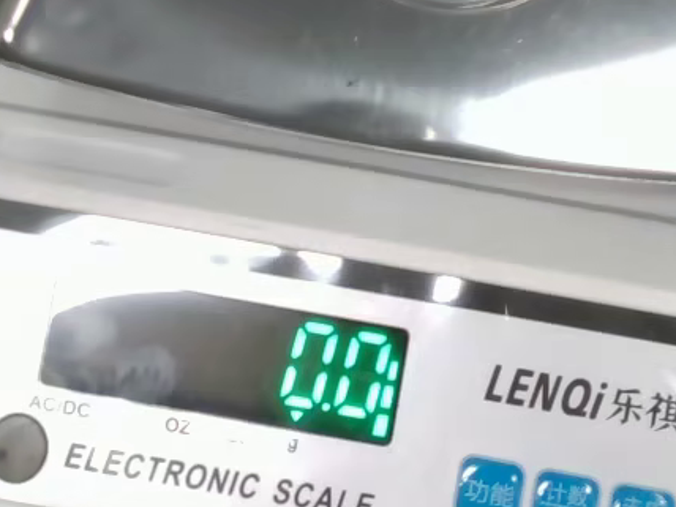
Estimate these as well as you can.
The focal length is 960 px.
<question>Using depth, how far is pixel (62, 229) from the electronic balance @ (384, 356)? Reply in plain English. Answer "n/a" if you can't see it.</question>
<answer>The distance from pixel (62, 229) to the electronic balance @ (384, 356) is 7.5 centimetres.</answer>
